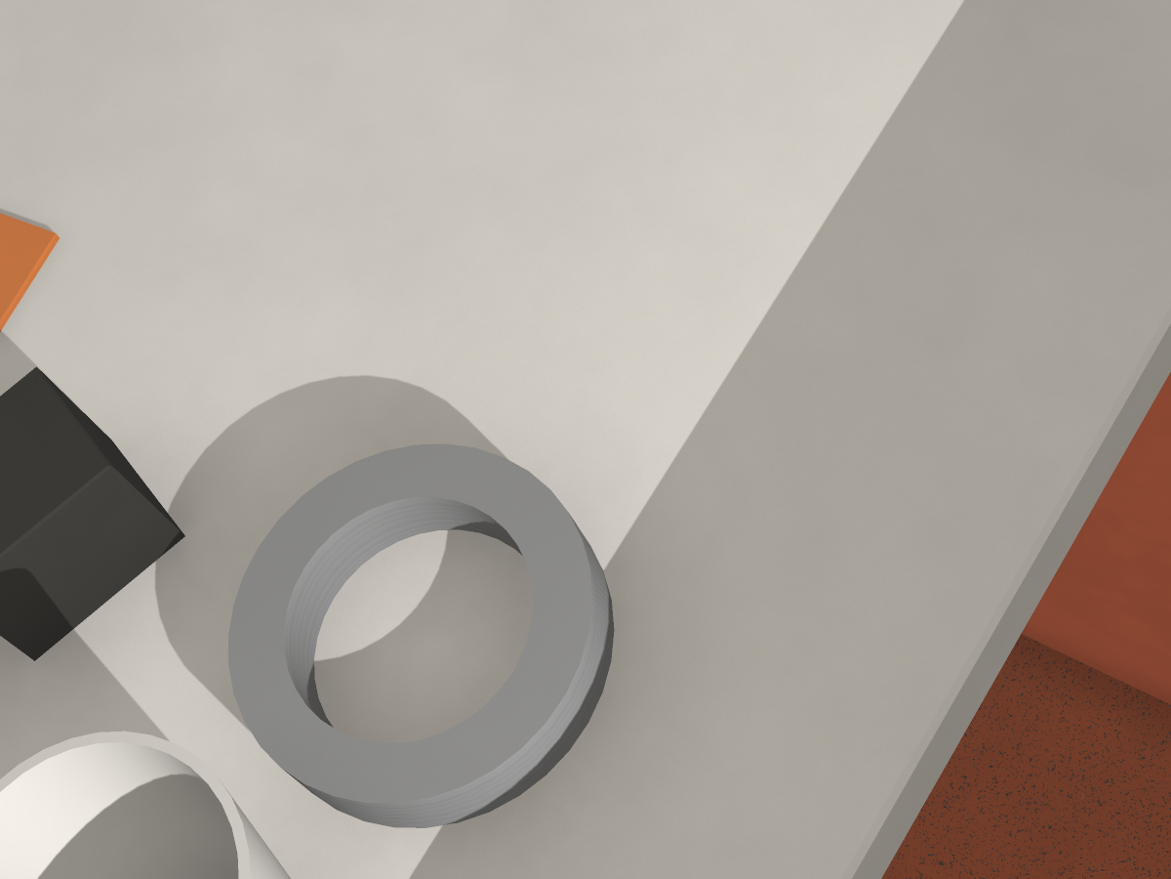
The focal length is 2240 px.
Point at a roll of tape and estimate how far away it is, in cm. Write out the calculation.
Location: (343, 542)
Endpoints: (287, 772), (558, 501)
Size in pixels = sqrt((558 - 287)^2 + (772 - 501)^2) = 383 px
Real size ≈ 10.9 cm
Depth = focal length * real size / size in pixels = 2240 * 10.9 / 383 = 63.7 cm
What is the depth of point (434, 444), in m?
0.668
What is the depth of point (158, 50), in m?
0.801
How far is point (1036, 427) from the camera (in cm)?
64.4
